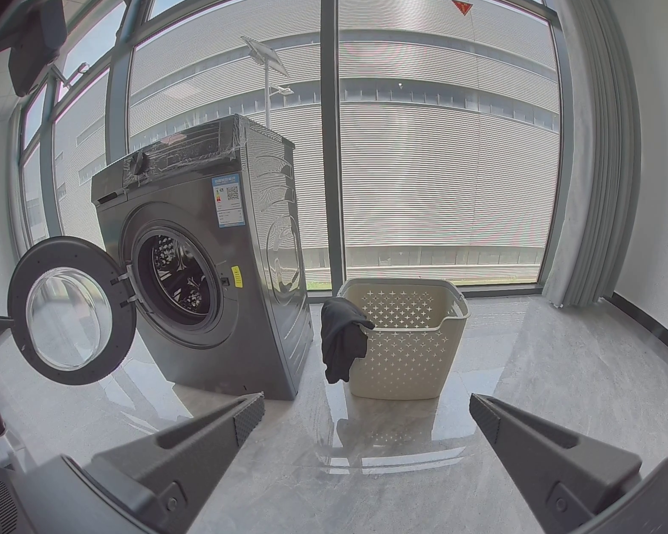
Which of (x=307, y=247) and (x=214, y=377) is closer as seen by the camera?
(x=214, y=377)

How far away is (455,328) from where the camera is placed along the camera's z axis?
1.655 ft

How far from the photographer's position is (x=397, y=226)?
1.20 m

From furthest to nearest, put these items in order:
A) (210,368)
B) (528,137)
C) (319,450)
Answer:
(528,137) > (210,368) > (319,450)

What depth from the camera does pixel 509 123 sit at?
35.81 inches

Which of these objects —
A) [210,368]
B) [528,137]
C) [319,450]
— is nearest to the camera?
[319,450]

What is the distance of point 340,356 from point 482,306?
104.4 cm

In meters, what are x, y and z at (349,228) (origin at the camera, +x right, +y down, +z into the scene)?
(0.083, -0.218, 1.223)

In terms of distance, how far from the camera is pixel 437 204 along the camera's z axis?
3.720 ft

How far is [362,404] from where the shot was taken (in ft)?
2.14

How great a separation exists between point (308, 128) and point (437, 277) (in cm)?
112.4

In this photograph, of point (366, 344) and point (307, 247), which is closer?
point (366, 344)

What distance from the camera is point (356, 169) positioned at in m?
1.11

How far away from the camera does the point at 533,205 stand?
3.458ft

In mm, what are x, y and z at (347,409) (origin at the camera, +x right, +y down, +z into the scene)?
(34, 465, 641)

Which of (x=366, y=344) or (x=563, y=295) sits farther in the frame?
(x=563, y=295)

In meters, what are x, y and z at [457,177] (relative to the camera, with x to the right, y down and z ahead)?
(0.666, -0.508, 1.069)

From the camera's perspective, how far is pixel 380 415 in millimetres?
601

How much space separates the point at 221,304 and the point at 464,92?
147.8cm

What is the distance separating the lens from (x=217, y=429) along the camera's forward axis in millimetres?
63

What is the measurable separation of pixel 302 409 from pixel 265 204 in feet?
2.10

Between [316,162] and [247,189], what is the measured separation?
28.58 inches

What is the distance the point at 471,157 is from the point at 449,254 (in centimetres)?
58.1
